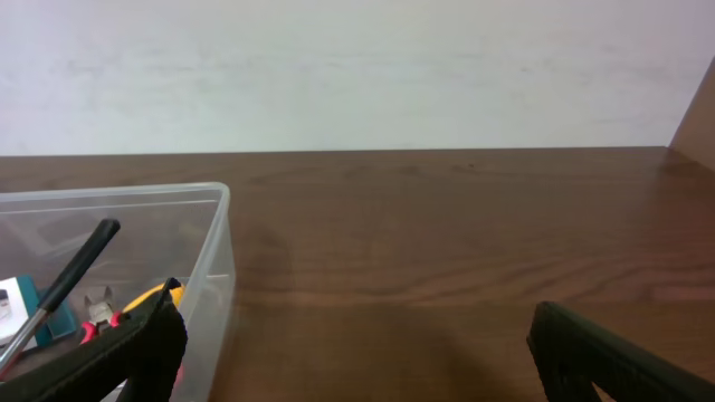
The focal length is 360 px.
Give the two-axis move, ignoring depth, that centers the gripper on the silver shaft. Use millimeters. Number only. Positive means right and up. Answer: -243, -130
